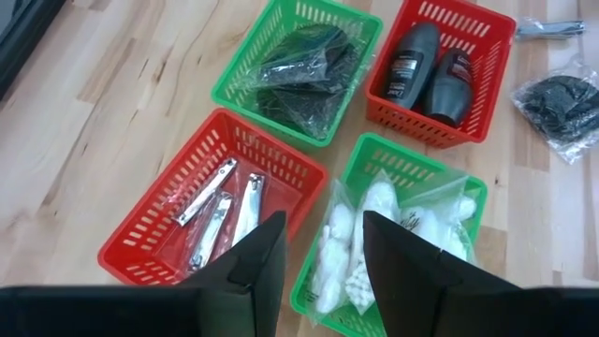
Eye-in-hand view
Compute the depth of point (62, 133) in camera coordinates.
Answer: 30.8 cm
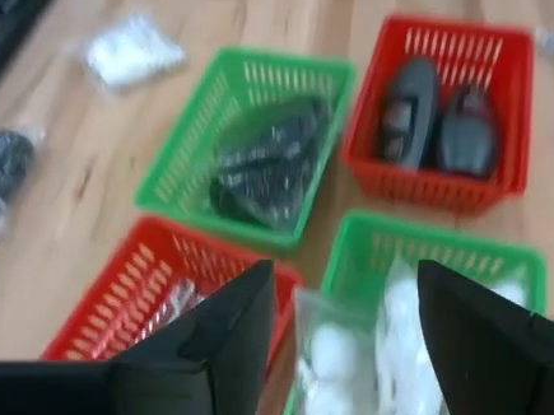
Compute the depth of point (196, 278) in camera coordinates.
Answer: 29.4 cm
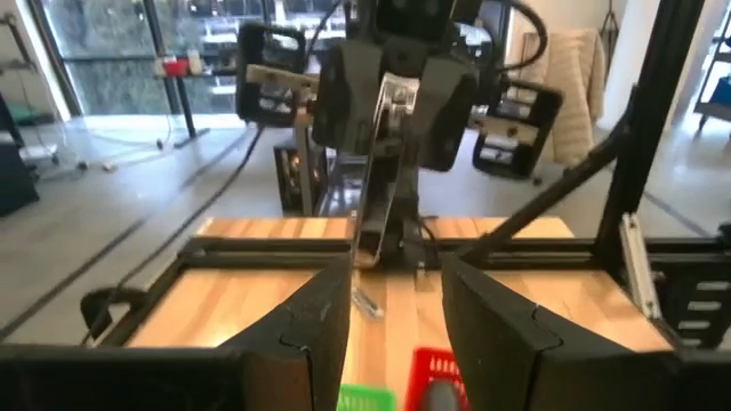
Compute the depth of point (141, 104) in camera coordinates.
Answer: 469.0 cm
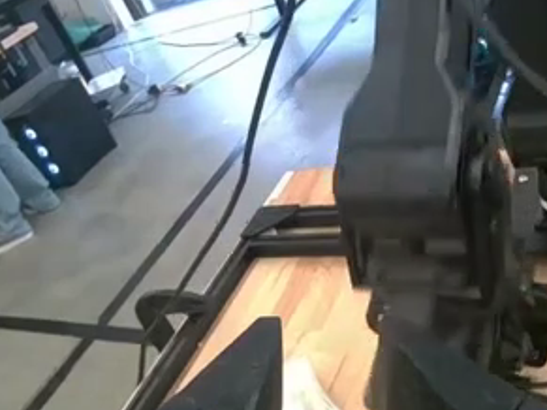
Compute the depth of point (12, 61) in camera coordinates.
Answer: 384.1 cm
